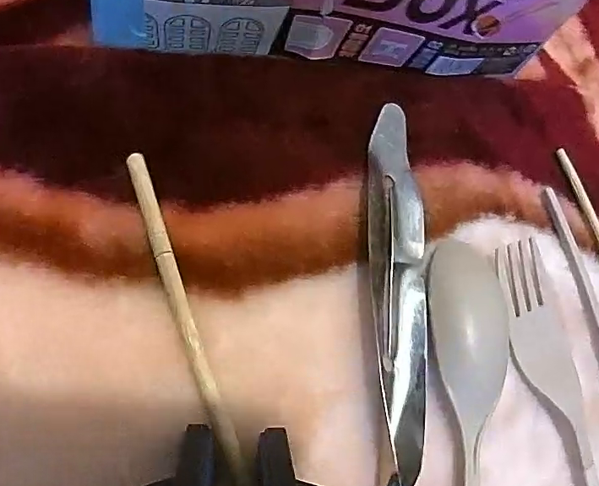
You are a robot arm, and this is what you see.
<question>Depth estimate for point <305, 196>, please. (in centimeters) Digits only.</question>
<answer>14.8</answer>
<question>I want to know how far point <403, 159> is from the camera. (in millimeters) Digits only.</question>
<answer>158</answer>
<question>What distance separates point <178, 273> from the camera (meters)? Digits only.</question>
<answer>0.127</answer>
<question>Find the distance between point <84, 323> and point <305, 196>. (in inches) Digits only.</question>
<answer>2.7</answer>
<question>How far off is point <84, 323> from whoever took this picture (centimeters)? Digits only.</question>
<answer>11.6</answer>
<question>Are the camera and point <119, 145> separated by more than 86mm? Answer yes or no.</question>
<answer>Yes.</answer>
